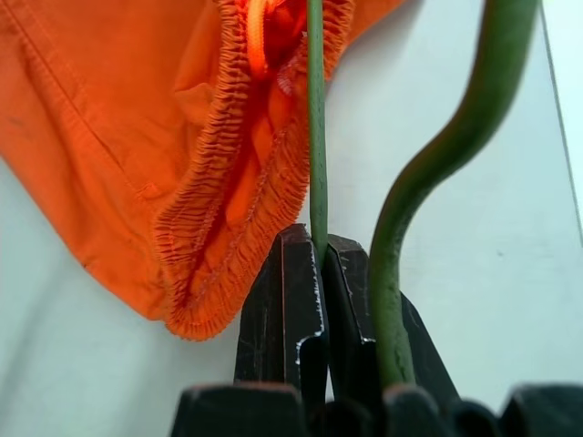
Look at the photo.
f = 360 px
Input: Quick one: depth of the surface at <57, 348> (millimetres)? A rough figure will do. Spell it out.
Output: one hundred sixty-six millimetres
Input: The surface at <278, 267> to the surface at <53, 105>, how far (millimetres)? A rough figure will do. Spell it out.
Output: one hundred forty-two millimetres
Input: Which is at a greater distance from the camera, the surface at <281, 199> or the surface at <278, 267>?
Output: the surface at <281, 199>
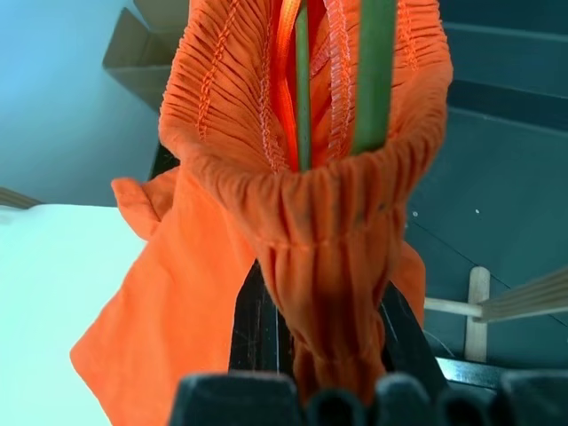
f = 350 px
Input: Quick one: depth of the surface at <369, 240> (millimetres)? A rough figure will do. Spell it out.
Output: sixty-eight millimetres
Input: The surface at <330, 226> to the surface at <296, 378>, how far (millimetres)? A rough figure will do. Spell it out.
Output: twenty-nine millimetres
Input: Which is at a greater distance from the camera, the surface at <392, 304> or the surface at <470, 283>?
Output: the surface at <470, 283>
